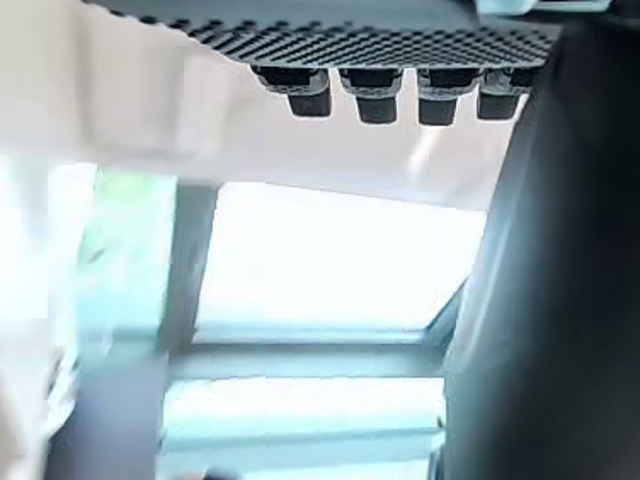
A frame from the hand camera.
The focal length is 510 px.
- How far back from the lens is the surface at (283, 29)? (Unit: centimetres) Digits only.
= 6.9
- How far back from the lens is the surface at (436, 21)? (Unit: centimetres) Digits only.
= 6.0
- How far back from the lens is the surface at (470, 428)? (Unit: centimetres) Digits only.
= 6.8
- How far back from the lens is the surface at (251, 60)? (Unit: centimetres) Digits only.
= 9.1
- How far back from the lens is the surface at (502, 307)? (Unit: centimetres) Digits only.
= 6.2
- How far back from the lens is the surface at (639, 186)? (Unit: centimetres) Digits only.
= 4.6
